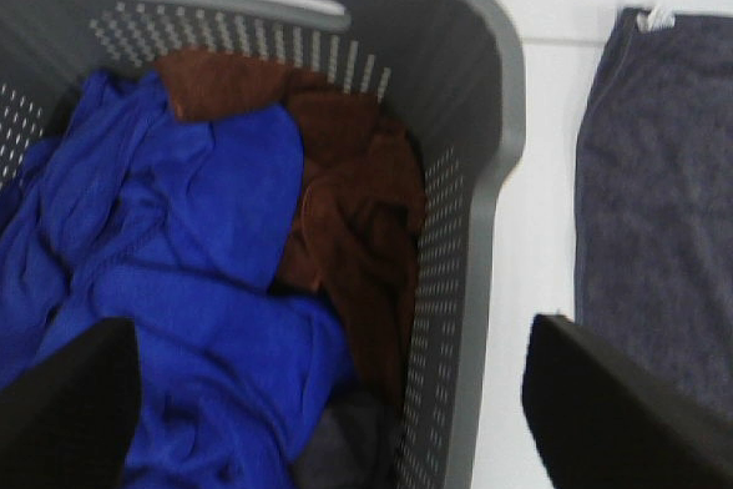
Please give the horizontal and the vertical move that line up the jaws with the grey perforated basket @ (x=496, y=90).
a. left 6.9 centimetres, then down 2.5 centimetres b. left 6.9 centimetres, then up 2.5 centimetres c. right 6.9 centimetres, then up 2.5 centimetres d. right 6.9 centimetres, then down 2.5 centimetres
c.
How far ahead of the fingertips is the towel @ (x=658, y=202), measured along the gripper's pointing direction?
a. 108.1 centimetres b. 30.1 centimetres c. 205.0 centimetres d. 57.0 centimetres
b.
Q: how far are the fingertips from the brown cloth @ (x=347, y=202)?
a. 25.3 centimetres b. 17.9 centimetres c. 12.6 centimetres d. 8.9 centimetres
a.
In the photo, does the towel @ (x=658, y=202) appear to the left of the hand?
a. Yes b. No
b.
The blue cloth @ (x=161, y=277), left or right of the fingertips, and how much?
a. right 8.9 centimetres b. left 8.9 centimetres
b.
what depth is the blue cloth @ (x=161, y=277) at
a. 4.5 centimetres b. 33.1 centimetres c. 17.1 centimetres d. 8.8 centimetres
b.
